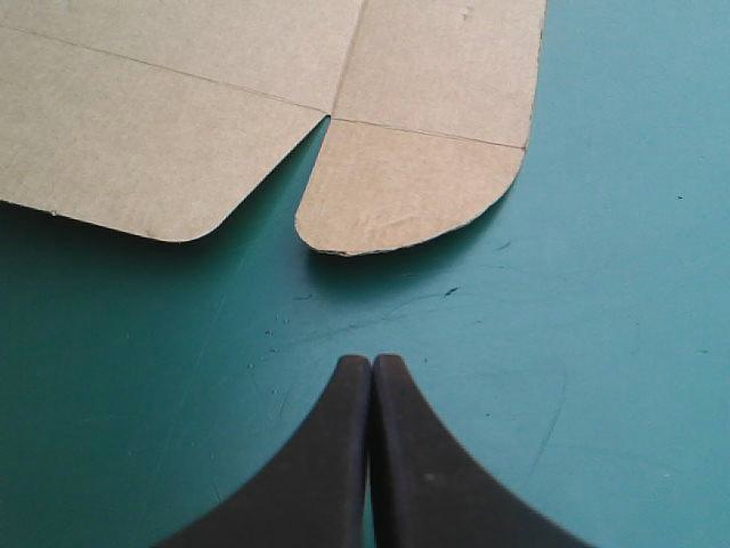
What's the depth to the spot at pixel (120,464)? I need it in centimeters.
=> 21.5
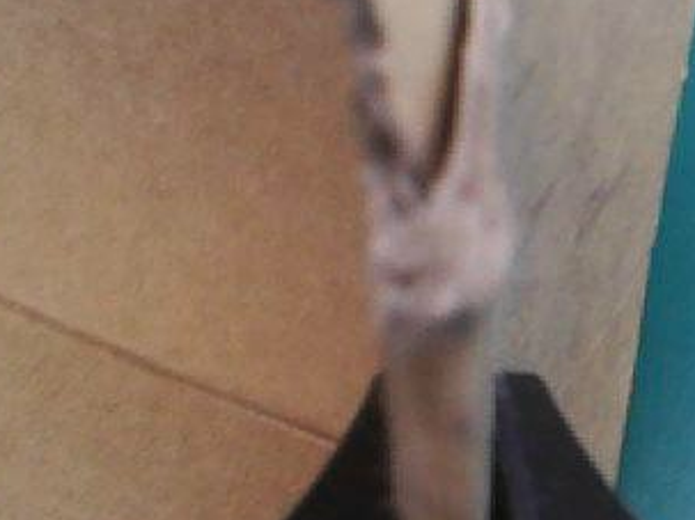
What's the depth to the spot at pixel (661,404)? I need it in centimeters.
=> 22.9
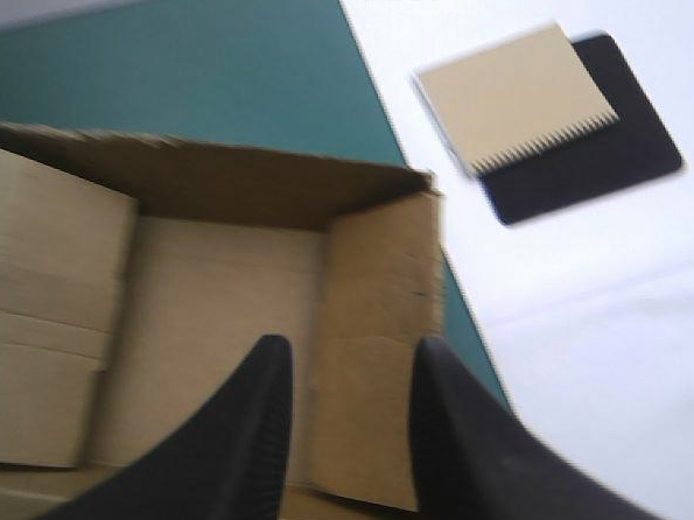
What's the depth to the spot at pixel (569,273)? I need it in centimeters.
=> 45.3
